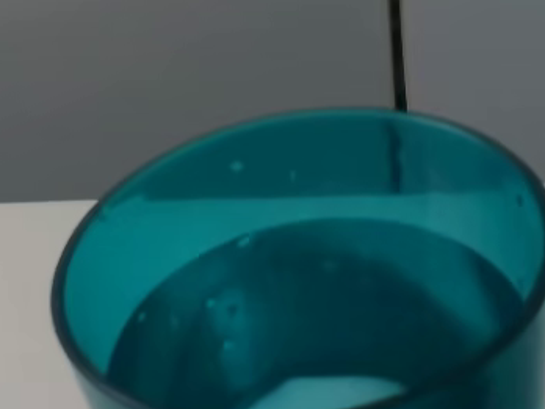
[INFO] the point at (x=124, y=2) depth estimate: 16.8 inches
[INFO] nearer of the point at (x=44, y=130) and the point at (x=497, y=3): the point at (x=497, y=3)
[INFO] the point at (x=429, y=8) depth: 15.9 inches
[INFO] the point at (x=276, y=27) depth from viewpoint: 16.8 inches
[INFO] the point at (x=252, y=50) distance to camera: 17.1 inches
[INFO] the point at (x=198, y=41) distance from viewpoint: 17.1 inches
